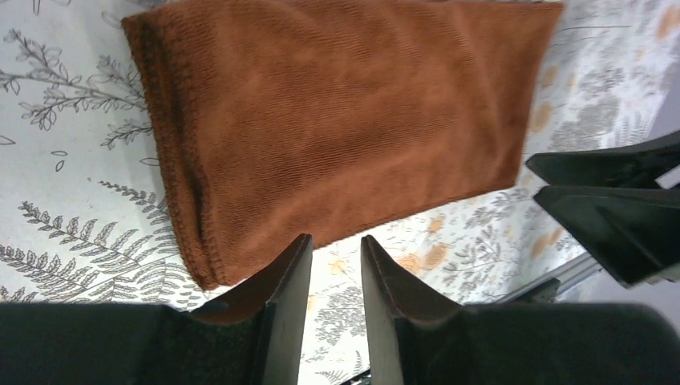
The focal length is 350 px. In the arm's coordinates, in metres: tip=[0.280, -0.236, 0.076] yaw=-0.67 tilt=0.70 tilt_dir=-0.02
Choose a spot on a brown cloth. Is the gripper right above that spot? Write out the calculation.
Brown cloth: at (338, 107)
Spot straight below the gripper: (283, 195)
Offset right in the picture ≈ 0.042 m
Offset up in the picture ≈ 0.041 m
Picture right, in the arm's axes = (cos(yaw), sin(yaw)) = (cos(-0.67), sin(-0.67)) = (0.784, -0.621)
Picture up, in the arm's axes = (-sin(yaw), cos(yaw)) = (0.621, 0.784)
Move = offset right × picture right + offset up × picture up = 0.042 × (0.784, -0.621) + 0.041 × (0.621, 0.784) = (0.058, 0.006) m
Goal = tip + move = (0.280, -0.236) + (0.058, 0.006) = (0.338, -0.230) m
Distance to move = √(0.058² + 0.006²) = 0.058 m
Lined up (within 0.02 m)? 0.058 ≥ 0.02, so no
